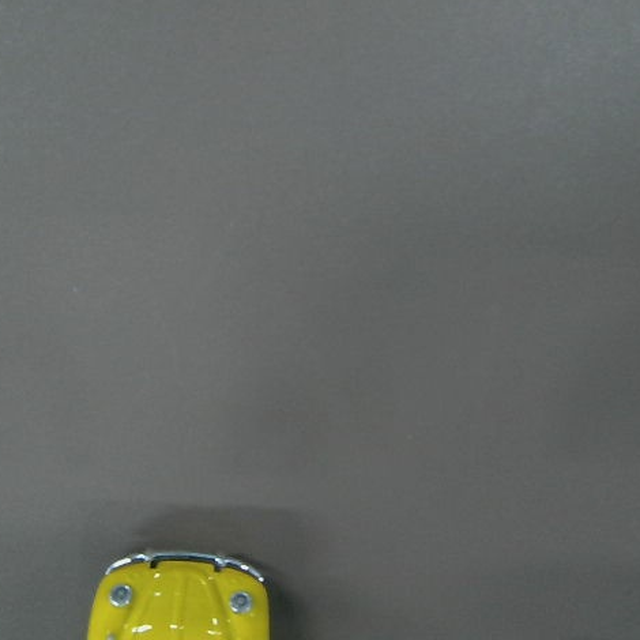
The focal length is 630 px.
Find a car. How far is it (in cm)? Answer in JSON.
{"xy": [176, 595], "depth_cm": 17.5}
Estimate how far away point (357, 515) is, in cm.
19.7
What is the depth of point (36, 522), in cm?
19.2
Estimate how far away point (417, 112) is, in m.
0.186
